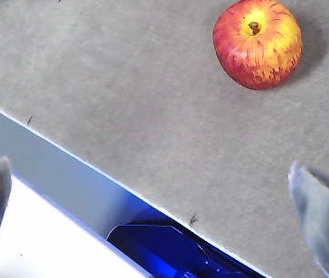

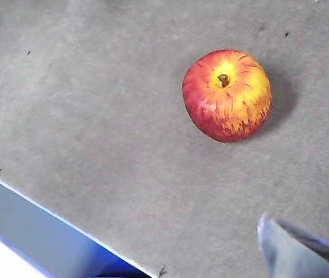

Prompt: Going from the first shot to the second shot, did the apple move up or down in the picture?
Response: down

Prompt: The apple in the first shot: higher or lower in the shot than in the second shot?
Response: higher

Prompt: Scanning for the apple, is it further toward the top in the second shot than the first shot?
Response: no

